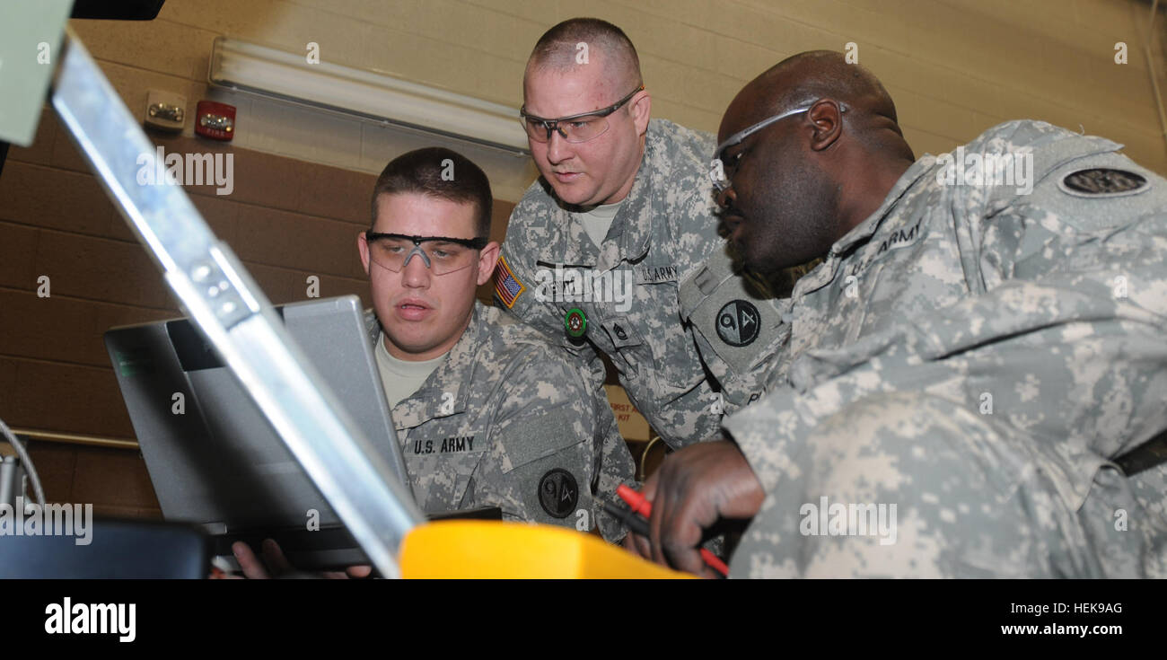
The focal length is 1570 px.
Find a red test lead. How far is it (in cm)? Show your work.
Position in the image: (646, 513)
Edges: (617, 488), (728, 574)
Apparent span = sqrt((728 - 617)^2 + (574 - 488)^2) = 140 px
Physical span: about 16.0 cm
Depth = focal length * physical span / apparent span = 1570 * 16.0 / 140 = 179.4 cm
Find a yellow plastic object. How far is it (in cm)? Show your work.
Position in the image: (517, 552)
Edges: (403, 546), (692, 576)
Apparent span = sqrt((692 - 403)^2 + (576 - 546)^2) = 291 px
Physical span: about 25.2 cm
Depth = focal length * physical span / apparent span = 1570 * 25.2 / 291 = 136.0 cm
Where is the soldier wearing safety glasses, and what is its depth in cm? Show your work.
Position in the image: (618, 229)
Edges: (565, 22), (677, 446)
Apparent span = sqrt((677 - 565)^2 + (446 - 22)^2) = 439 px
Physical span: about 89.0 cm
Depth = focal length * physical span / apparent span = 1570 * 89.0 / 439 = 318.3 cm
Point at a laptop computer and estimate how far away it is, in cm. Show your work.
Position in the image: (236, 434)
Edges: (109, 359), (407, 489)
Apparent span = sqrt((407 - 109)^2 + (489 - 359)^2) = 325 px
Physical span: about 42.4 cm
Depth = focal length * physical span / apparent span = 1570 * 42.4 / 325 = 204.8 cm
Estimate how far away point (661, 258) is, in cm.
318.4
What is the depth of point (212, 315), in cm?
140.2
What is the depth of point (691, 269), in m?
3.126
